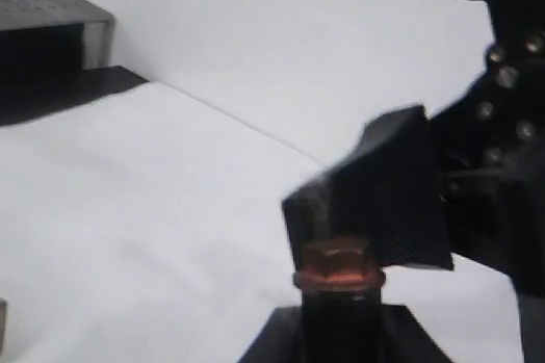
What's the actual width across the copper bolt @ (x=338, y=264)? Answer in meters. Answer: 0.016 meters
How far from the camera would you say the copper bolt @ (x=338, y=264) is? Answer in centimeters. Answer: 10.6 centimeters
